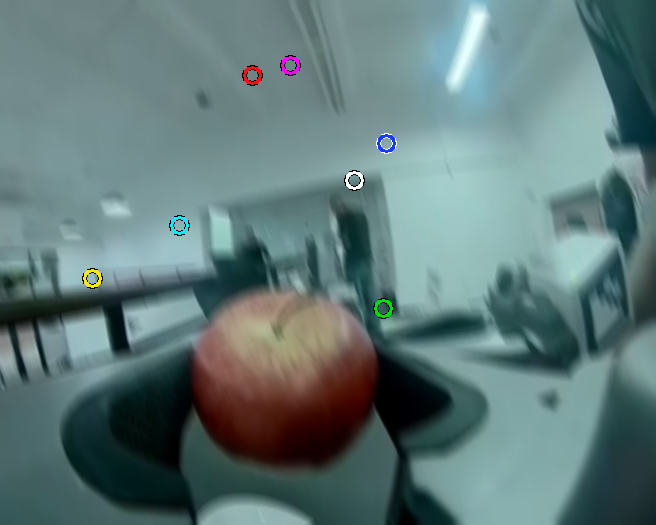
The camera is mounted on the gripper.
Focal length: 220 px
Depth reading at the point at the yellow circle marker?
Approximately 3.70 m

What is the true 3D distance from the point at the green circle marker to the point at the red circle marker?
Approximately 3.91 m

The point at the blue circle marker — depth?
Approximately 3.04 m

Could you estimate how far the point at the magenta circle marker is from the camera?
Approximately 2.11 m

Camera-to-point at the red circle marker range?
Approximately 2.15 m

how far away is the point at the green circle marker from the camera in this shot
Approximately 3.46 m

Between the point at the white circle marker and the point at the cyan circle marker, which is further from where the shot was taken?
The point at the cyan circle marker

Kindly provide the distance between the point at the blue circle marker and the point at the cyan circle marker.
Approximately 4.22 m

